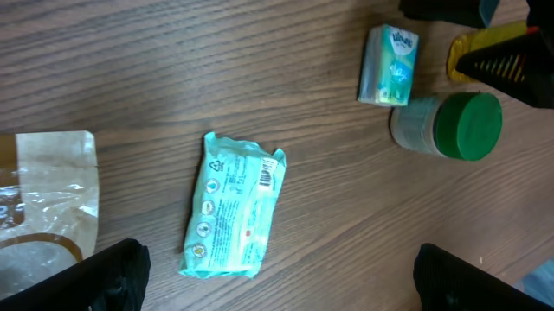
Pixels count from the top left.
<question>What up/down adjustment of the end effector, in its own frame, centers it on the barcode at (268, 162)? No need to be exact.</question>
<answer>down by 5 cm</answer>
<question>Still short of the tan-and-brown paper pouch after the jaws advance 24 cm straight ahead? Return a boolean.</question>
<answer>false</answer>
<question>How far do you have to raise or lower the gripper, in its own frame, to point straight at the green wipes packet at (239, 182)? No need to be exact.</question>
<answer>down by 6 cm</answer>
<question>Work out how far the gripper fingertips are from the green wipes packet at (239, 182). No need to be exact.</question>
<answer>approximately 15 cm</answer>
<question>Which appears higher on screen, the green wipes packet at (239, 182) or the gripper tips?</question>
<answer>the green wipes packet at (239, 182)</answer>
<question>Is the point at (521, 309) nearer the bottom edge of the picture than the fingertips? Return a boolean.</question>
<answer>true</answer>
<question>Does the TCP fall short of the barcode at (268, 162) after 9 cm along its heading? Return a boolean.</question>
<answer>true</answer>
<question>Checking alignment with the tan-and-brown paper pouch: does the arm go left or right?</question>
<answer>left</answer>
